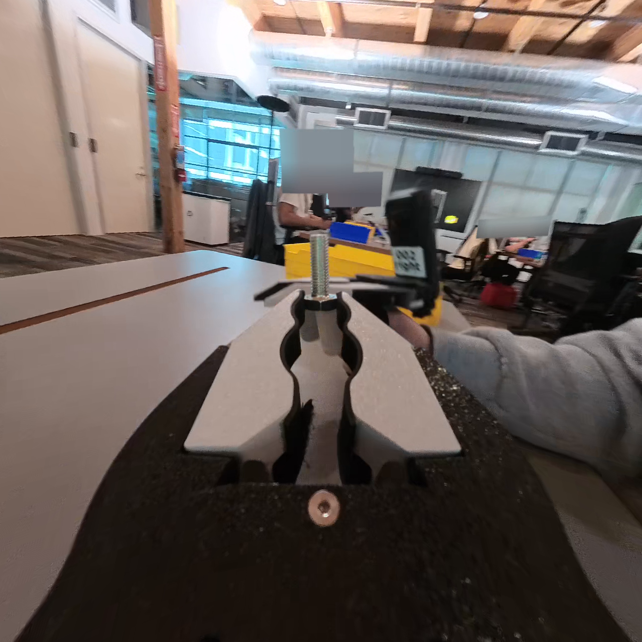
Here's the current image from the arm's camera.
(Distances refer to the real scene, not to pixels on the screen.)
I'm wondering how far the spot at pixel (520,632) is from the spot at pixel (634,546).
0.25 m.

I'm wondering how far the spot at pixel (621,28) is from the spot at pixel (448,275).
3.51 m.

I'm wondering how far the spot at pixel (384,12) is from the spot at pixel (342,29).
0.67 m.

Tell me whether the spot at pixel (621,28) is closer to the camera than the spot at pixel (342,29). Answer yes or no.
Yes.

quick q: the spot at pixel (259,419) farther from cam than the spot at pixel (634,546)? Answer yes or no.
No.

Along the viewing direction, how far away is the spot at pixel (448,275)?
3.41 m.

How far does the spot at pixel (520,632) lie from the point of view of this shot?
0.04 m.

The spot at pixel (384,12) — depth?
3.68 m.

